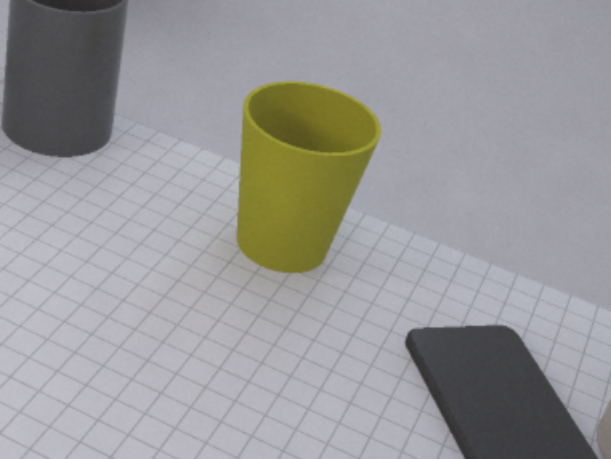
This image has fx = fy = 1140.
Which is the closer of the two, the mug located at [63, 56] or the surface at [493, 445]?
A) the surface at [493, 445]
B) the mug located at [63, 56]
A
Which is the closer of the two, the surface at [85, 138] or the surface at [582, 451]?
A) the surface at [582, 451]
B) the surface at [85, 138]
A
Which is the closer of the two, the surface at [24, 106] or the surface at [469, 119]?
A) the surface at [469, 119]
B) the surface at [24, 106]
B
Is the camera more than 10 inches away from the cup located at [297, 180]?
A) Yes
B) No
A
Along the viewing direction, how far away is the phone located at [517, 435]?
A) 111.3 inches
B) 24.6 inches
C) 11.6 inches
D) 52.4 inches
B
What depth would a depth sensor at the camera report for the surface at [348, 129]?
A) 136.2 inches
B) 80.5 inches
C) 47.5 inches
D) 28.1 inches
D
How far is the surface at [595, 394] from me, looking through this camera?
A) 43.1 inches
B) 26.8 inches
B
how far apart the cup located at [297, 180] and the phone located at [517, 435]
A) 7.3 inches
B) 11.7 inches
C) 4.5 inches
D) 2.8 inches
A
